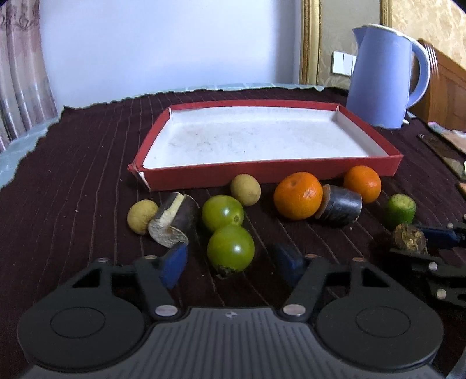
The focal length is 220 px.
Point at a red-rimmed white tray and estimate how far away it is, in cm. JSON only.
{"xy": [198, 145], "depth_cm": 29.4}
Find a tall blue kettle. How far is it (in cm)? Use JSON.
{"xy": [379, 96], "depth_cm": 34.2}
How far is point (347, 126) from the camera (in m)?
0.337
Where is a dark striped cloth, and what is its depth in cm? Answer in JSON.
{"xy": [68, 199], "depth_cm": 21.3}
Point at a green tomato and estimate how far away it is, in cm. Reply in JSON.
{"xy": [222, 209], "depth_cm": 16.4}
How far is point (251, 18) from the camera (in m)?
0.651
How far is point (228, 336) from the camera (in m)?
0.050
